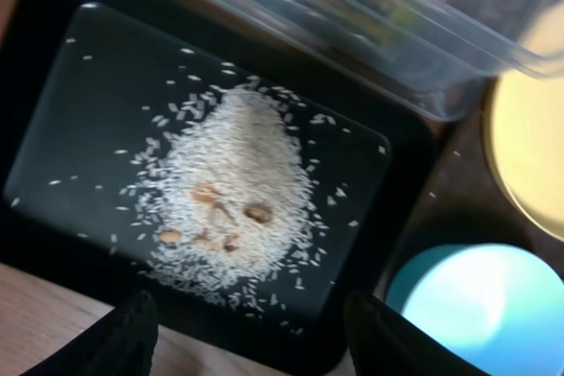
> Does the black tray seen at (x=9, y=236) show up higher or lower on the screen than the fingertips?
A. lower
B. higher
B
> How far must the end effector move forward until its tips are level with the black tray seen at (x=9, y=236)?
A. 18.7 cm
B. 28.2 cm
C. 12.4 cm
C
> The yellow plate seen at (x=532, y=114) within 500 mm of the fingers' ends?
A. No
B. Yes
B
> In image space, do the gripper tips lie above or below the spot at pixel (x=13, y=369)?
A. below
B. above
B
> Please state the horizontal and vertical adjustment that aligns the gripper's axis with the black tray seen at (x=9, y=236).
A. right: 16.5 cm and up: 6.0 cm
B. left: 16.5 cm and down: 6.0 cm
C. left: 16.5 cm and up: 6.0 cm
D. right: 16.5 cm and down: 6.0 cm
B
